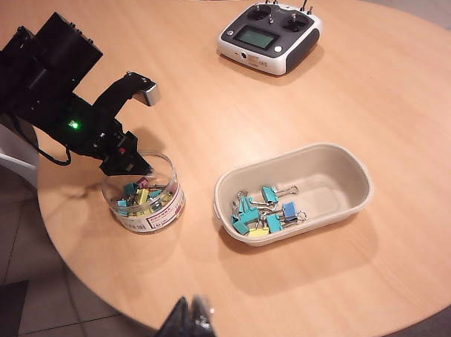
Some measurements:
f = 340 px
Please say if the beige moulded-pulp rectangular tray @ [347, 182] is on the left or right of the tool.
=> right
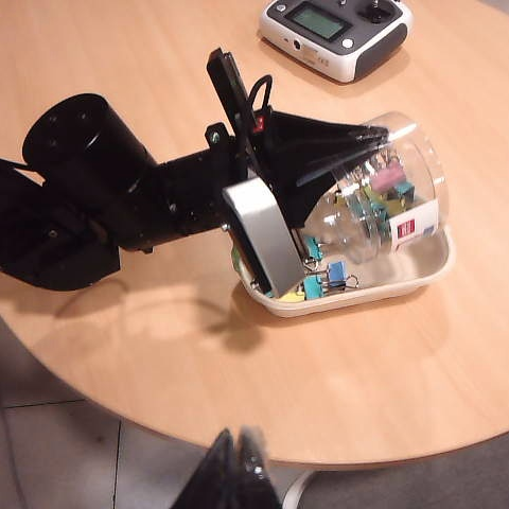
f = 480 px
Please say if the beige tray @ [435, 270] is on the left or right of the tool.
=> right
